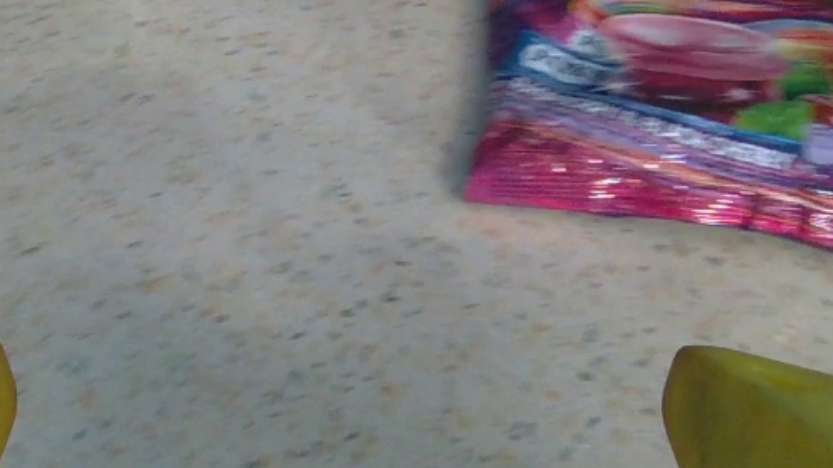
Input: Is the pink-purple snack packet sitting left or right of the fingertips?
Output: right
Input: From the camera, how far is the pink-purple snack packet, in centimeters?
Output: approximately 20.1 centimeters
